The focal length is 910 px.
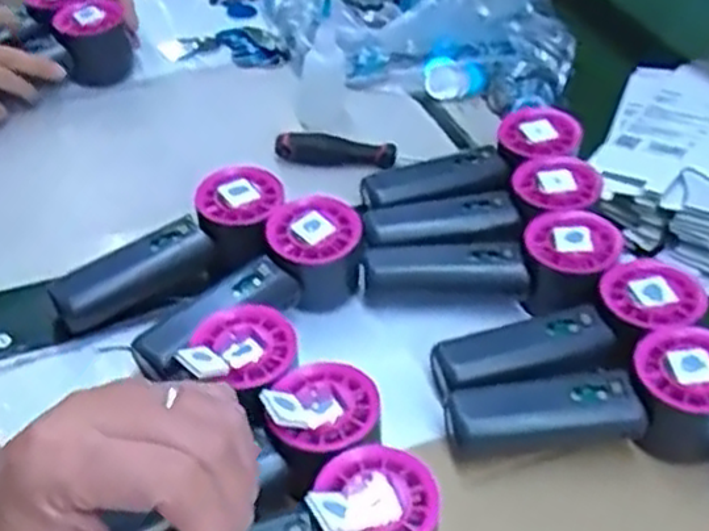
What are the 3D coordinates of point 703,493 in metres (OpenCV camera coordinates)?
(0.184, 0.121, 0.488)

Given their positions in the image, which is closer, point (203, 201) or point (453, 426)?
point (453, 426)

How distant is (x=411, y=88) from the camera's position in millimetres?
783

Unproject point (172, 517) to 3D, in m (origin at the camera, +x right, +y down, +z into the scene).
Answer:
(-0.061, 0.085, 0.305)

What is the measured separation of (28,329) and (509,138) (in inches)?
13.75

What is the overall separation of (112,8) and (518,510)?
1.733 ft

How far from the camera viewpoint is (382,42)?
758 millimetres

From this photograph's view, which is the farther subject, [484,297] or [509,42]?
[509,42]

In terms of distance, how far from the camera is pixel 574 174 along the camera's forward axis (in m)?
0.612

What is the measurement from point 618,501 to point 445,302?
15.6cm

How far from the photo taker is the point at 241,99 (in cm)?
76.1

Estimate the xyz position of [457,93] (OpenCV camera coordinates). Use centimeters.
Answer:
(8.7, -14.5, 77.5)

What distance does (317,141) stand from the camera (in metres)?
0.684

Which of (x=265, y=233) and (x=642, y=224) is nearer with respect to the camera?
(x=265, y=233)

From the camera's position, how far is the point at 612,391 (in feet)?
1.613

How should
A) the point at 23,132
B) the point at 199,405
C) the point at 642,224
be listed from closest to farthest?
the point at 199,405
the point at 642,224
the point at 23,132

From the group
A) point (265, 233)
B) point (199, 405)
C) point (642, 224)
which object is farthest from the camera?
point (642, 224)

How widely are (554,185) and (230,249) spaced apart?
8.56 inches

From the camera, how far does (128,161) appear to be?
2.296 ft

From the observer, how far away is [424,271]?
0.581 meters

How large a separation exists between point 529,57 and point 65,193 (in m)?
0.410

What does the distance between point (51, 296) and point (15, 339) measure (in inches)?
1.34

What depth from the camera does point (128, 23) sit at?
76.7 cm
